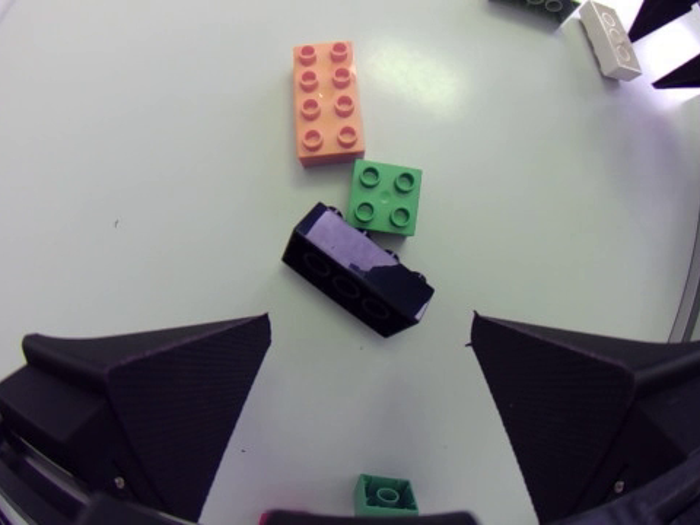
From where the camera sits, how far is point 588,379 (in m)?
0.05

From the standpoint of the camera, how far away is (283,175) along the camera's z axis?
16.4 centimetres

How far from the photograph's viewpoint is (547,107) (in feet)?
0.53

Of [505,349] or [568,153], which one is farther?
[568,153]

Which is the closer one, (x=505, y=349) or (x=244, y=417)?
(x=505, y=349)

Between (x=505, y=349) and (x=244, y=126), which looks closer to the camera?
(x=505, y=349)

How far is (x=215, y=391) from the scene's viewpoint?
78 mm

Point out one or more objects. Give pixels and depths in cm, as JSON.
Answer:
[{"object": "black brick", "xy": [356, 270], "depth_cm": 13.2}]

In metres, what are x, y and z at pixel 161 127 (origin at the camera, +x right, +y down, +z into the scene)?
(-0.113, -0.077, 0.162)

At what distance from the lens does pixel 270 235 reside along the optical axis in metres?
0.17

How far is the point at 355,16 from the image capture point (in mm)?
160

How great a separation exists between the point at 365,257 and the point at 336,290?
0.03m

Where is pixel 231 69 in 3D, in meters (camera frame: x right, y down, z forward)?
(-0.071, -0.110, 0.161)

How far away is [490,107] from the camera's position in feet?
0.53

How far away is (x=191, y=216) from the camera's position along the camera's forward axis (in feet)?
0.54

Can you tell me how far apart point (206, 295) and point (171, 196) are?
0.06 metres

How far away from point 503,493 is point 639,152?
26.8 centimetres

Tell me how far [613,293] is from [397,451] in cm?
17.1
